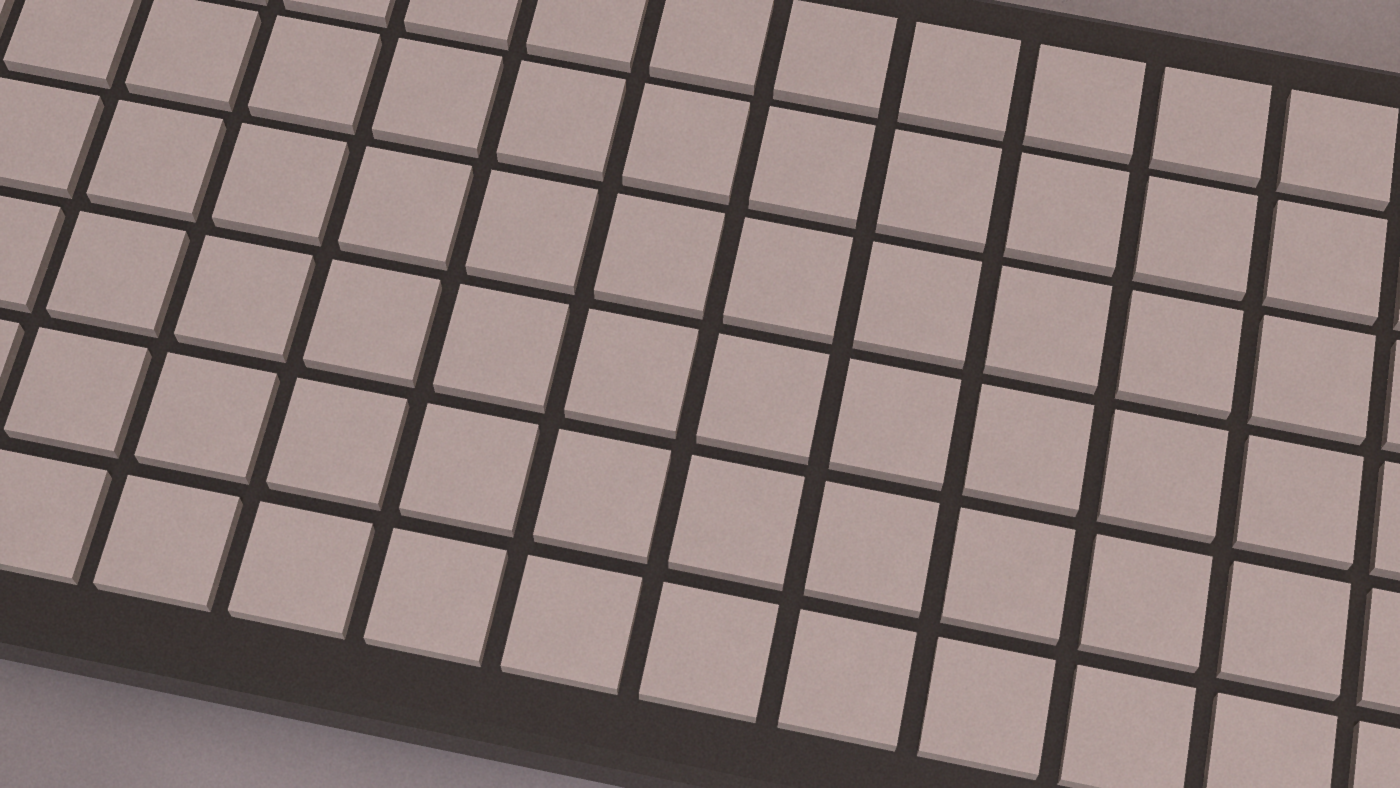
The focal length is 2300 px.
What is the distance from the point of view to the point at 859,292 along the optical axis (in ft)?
1.094

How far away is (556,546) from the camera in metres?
0.318

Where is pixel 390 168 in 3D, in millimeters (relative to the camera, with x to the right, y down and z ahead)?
(-46, -33, 337)

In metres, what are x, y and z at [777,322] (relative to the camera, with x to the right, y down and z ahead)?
(0.011, -0.010, 0.328)

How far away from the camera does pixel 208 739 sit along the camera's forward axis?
321 mm

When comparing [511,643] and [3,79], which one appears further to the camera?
[3,79]

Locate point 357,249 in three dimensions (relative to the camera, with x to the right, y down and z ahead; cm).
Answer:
(-5.0, -2.1, 33.4)

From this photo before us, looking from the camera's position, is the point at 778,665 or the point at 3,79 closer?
the point at 778,665

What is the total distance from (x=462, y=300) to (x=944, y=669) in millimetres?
86

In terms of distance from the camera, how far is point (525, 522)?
31.9cm

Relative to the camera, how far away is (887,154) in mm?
342

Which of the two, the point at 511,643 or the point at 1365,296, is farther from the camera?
the point at 1365,296

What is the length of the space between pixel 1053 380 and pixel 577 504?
0.229 ft

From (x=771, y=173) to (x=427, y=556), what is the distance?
0.250ft

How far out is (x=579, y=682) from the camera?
12.13 inches

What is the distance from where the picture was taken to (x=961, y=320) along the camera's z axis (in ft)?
1.078

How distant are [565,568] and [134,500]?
0.061 m

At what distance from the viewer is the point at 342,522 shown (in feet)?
1.037

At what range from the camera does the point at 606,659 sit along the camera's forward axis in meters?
0.309

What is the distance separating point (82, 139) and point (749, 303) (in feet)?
0.334

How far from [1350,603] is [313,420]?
14.6 cm
